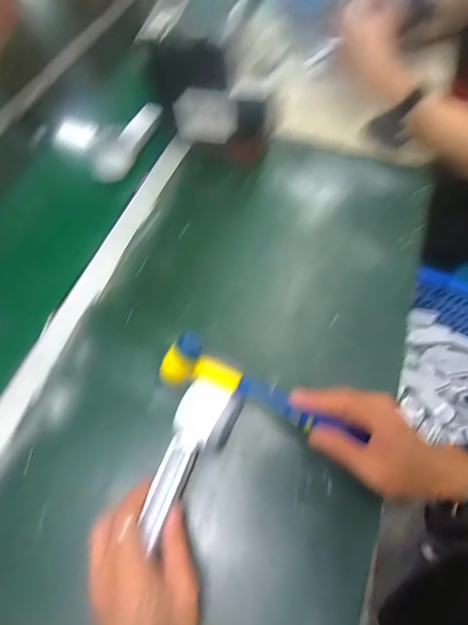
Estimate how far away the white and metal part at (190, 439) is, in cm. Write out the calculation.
Edges: (224, 389), (145, 551)
Actual size ≈ 18.1 cm
Size in pixels = √((224 - 145)² + (551 - 389)²) = 180 px
Focal length ≈ 360 px
Distance = focal length · actual size / size in pixels = 360 · 18.1 / 180 = 36.2 cm
